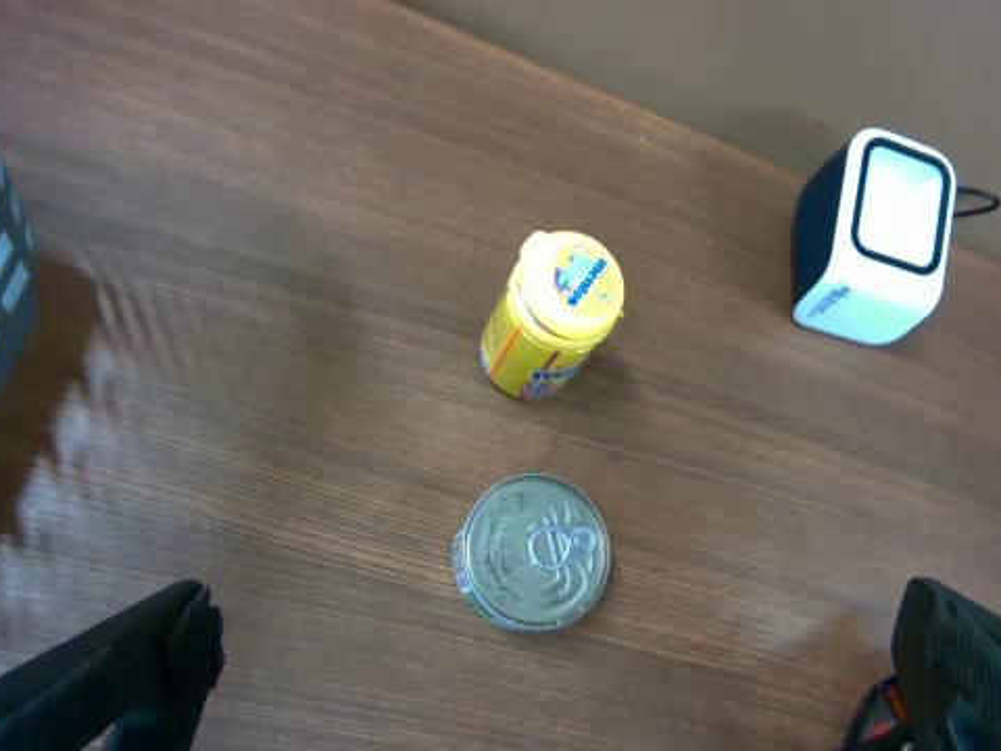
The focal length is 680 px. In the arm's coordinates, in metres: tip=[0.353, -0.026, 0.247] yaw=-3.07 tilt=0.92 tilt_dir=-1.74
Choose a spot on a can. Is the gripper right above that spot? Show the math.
Can: at (559, 305)
Spot straight below the gripper: (391, 664)
Offset right in the picture ≈ 0.052 m
Offset up in the picture ≈ 0.151 m
Picture right, in the arm's axes = (cos(yaw), sin(yaw)) = (cos(-3.07), sin(-3.07)) = (-0.997, -0.072)
Picture up, in the arm's axes = (-sin(yaw), cos(yaw)) = (0.072, -0.997)
Move = offset right · picture right + offset up · picture up = 0.052 · (-0.997, -0.072) + 0.151 · (0.072, -0.997) = (-0.041, -0.154) m
Goal = tip + move = (0.353, -0.026) + (-0.041, -0.154) = (0.312, -0.180) m
Length of the move = √((-0.041)² + (-0.154)²) = 0.159 m
Lined up (within 0.02 m)? 0.159 ≥ 0.02, so no
